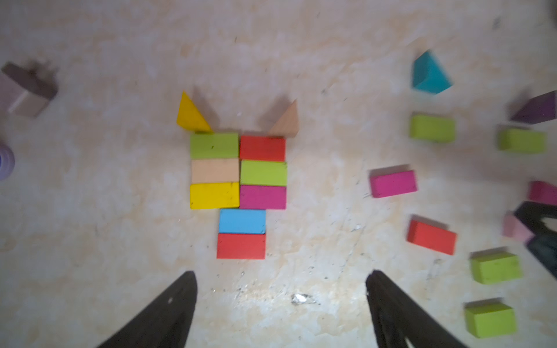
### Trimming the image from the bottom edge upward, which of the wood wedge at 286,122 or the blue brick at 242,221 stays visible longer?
the wood wedge

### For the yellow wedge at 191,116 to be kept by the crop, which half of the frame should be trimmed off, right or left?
right

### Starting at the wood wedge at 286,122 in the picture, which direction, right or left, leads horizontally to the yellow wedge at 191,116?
left

